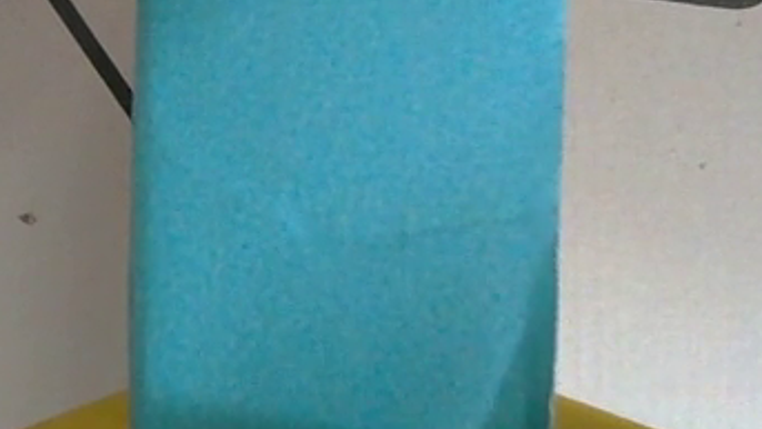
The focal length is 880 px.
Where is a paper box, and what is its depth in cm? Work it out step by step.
Pixel: (358, 103)
Opposite edges: (139, 75), (563, 84)
Size in pixels = √((563 − 139)² + (84 − 75)²) = 424 px
True size ≈ 2.6 cm
Depth = focal length × true size ÷ size in pixels = 880 × 2.6 ÷ 424 = 5.4 cm
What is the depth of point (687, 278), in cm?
17.7
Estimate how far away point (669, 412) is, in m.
0.177
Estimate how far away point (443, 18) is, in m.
0.055
